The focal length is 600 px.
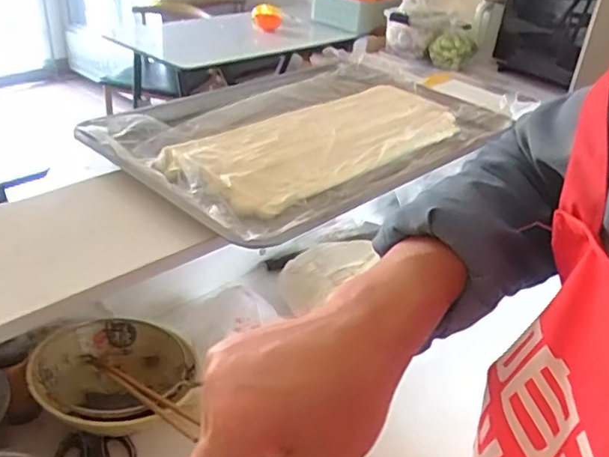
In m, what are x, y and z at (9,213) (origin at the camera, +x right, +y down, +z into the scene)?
(-0.338, -0.018, 0.690)

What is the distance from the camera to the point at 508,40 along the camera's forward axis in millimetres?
1966

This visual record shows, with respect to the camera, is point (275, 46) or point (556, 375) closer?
point (556, 375)

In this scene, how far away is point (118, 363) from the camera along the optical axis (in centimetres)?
77.1

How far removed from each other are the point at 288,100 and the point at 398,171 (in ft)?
0.875

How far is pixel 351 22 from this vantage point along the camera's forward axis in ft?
7.488

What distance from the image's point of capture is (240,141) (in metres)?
0.785

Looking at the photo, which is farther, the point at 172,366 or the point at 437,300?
the point at 172,366

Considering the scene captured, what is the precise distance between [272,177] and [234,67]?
4.726 ft

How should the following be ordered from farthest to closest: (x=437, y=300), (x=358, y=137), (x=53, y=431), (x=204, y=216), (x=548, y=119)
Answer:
(x=358, y=137)
(x=53, y=431)
(x=204, y=216)
(x=548, y=119)
(x=437, y=300)

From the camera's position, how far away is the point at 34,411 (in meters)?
0.702

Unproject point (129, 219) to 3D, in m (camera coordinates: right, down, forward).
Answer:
(-0.222, -0.012, 0.764)

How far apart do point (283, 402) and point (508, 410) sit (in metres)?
0.117

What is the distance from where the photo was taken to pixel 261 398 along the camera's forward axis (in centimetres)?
27.0

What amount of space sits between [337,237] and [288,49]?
4.427ft

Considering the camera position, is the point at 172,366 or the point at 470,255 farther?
the point at 172,366

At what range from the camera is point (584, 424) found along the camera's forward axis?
26.2cm

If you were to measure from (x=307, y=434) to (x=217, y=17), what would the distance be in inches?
93.78

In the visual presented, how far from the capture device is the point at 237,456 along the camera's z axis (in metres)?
0.271

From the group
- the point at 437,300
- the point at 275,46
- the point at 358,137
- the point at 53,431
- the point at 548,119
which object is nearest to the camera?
the point at 437,300

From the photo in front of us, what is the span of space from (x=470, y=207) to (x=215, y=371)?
0.580ft

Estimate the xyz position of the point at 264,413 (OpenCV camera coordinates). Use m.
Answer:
(-0.018, 0.082, 0.268)

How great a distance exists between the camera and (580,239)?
0.318 m
